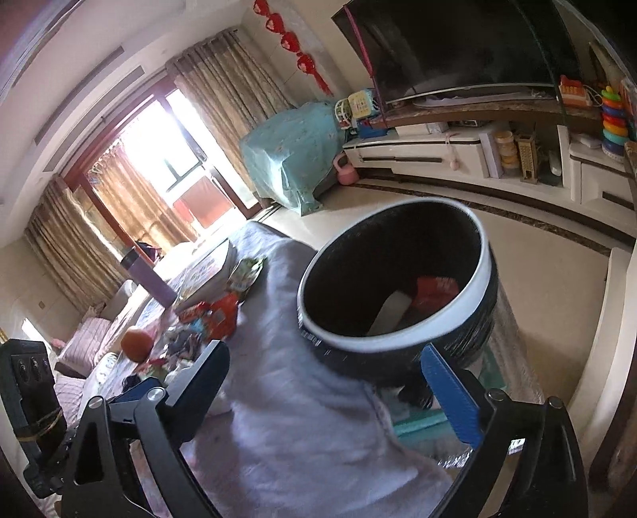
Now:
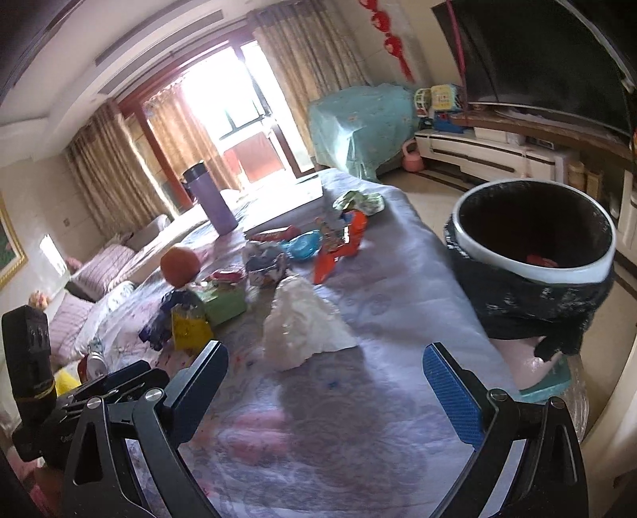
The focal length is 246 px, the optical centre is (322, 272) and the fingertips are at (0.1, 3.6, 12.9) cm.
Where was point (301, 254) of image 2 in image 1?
[203, 333]
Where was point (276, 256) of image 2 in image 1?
[186, 339]
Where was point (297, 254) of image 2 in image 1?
[202, 333]
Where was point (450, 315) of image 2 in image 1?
[286, 384]
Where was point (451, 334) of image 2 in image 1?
[283, 401]
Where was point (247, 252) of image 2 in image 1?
[168, 337]
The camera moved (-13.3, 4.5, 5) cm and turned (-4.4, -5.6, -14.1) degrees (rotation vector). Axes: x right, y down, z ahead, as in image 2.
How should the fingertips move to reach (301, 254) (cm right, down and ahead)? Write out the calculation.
In image 1: (203, 333)
Lens distortion: too large to triangulate
Depth by eye ~ 30.4 cm
Right of the camera = (x - centre x) * depth / focal length = (301 - 322) * 30.4 / 246 = -2.6 cm
Down from the camera = (y - centre y) * depth / focal length = (254 - 272) * 30.4 / 246 = -2.2 cm
From the fingertips = (right, down, depth) - fingertips = (-2.6, -2.2, 30.4) - (0.1, 3.6, 12.9) = (-2.7, -5.8, 17.5) cm
Between the fingers? no
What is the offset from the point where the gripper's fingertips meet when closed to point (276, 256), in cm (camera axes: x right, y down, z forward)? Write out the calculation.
In image 1: (186, 339)
Lens distortion: too large to triangulate
Depth by eye ~ 29.7 cm
Right of the camera = (x - centre x) * depth / focal length = (276 - 322) * 29.7 / 246 = -5.6 cm
Down from the camera = (y - centre y) * depth / focal length = (256 - 272) * 29.7 / 246 = -1.9 cm
From the fingertips = (right, down, depth) - fingertips = (-5.6, -1.9, 29.7) - (0.1, 3.6, 12.9) = (-5.7, -5.5, 16.8) cm
Between the fingers? no
